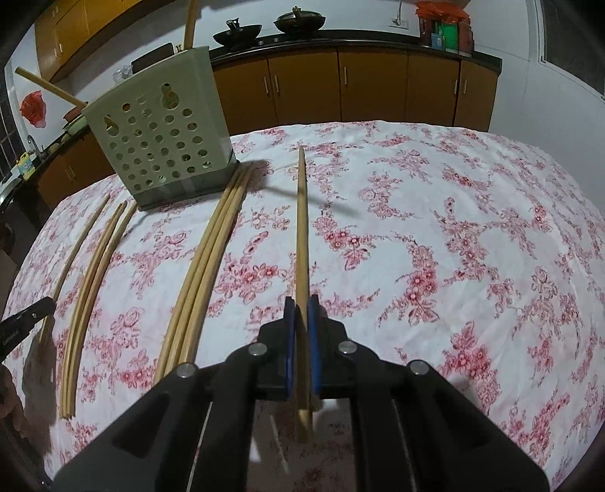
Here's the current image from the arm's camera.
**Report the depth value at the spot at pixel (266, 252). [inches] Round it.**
Maybe 6 in.

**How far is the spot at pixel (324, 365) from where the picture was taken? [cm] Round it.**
7 cm.

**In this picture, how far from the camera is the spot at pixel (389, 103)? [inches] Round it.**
44 in or so.

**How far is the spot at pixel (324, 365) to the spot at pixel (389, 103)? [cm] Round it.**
My estimate is 147 cm.

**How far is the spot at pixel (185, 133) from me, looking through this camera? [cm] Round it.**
Depth: 17 cm.

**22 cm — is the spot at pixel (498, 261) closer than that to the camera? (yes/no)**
Yes

